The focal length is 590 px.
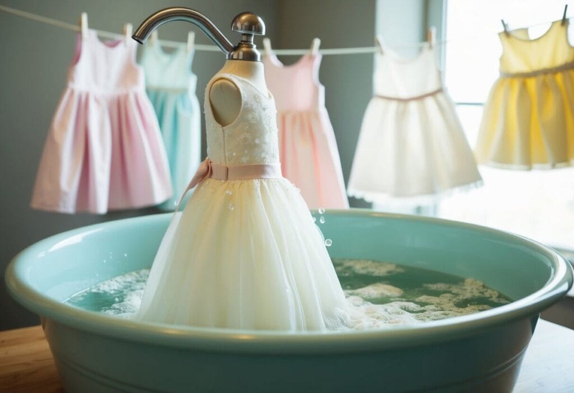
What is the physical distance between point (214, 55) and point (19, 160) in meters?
0.73

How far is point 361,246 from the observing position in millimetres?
1122

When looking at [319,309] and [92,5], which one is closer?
[319,309]

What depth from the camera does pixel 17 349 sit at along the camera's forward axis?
73cm

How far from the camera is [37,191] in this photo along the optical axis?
1513mm

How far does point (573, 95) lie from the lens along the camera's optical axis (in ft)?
4.02

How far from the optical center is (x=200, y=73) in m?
2.04

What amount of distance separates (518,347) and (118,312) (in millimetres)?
550

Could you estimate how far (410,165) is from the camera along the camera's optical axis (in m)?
1.57

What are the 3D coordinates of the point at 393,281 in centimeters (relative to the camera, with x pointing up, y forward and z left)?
(-15, 102, -18)

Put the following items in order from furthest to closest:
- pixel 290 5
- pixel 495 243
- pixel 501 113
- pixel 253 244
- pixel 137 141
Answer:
1. pixel 290 5
2. pixel 137 141
3. pixel 501 113
4. pixel 495 243
5. pixel 253 244

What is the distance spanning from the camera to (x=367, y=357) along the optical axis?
44cm

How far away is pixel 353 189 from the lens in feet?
5.42

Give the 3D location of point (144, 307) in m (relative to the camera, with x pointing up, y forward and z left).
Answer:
(-0.14, 0.74, 0.18)

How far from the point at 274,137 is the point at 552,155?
760mm

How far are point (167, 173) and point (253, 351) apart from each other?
4.27 ft

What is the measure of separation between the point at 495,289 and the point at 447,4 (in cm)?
112

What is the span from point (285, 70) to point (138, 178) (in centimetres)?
51

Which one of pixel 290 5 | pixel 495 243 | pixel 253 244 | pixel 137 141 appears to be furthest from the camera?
pixel 290 5

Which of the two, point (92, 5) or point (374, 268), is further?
point (92, 5)

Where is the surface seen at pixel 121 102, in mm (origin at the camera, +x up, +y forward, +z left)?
(257, 1618, 449)

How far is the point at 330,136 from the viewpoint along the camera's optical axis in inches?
66.0

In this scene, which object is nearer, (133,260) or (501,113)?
(133,260)
